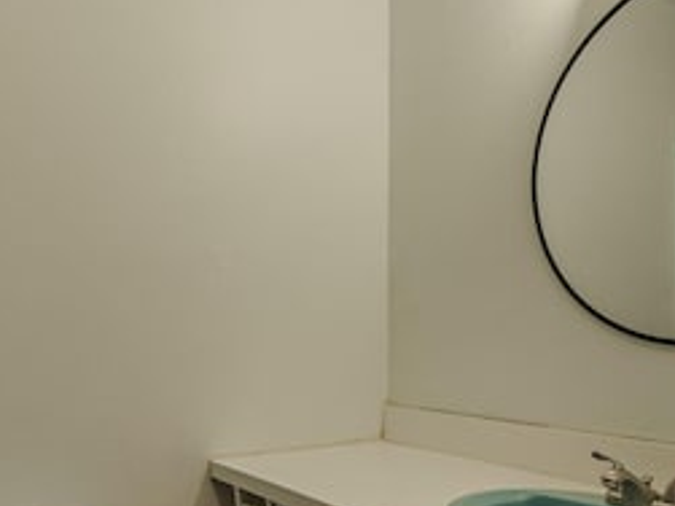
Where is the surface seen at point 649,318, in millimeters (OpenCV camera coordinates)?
(642, 145, 1385)

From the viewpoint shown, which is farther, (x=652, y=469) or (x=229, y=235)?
(x=229, y=235)

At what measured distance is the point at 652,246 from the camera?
142 centimetres

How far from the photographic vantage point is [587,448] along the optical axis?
4.71 ft

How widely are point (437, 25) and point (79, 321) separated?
1263 millimetres

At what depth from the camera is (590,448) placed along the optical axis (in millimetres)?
1432

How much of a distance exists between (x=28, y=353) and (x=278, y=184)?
78 cm

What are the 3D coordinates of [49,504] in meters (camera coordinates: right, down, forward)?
(-0.65, 0.58, 1.45)

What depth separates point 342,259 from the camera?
6.53ft

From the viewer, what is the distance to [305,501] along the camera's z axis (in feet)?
4.33

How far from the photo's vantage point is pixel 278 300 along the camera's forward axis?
185 cm

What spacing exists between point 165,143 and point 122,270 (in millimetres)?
336

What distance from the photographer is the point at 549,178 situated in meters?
1.64

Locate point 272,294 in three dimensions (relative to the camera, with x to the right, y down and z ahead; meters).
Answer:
(-0.18, 0.13, 1.84)

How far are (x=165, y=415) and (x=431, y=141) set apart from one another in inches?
41.7

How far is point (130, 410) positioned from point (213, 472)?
0.27m

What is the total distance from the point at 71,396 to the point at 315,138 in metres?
0.97

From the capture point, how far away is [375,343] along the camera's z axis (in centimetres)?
202

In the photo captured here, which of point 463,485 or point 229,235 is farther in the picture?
point 229,235

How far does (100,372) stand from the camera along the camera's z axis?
1563 millimetres
